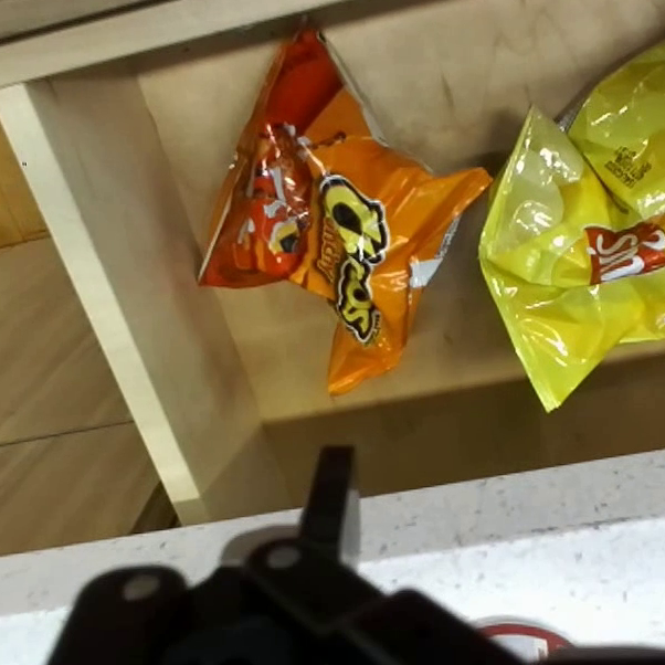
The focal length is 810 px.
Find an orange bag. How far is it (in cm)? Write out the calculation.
Pixel: (335, 212)
Edge pixels: (239, 143), (420, 293)
Size in the image = √((420 - 239)² + (293 - 143)²) = 235 px
Real size ≈ 9.6 cm
Distance from the camera = focal length · real size / size in the image = 810 · 9.6 / 235 = 33.1 cm
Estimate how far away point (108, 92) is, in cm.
31.2
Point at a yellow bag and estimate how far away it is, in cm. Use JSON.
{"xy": [620, 262], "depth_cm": 30.5}
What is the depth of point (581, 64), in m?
0.33
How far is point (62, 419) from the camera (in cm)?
49.3
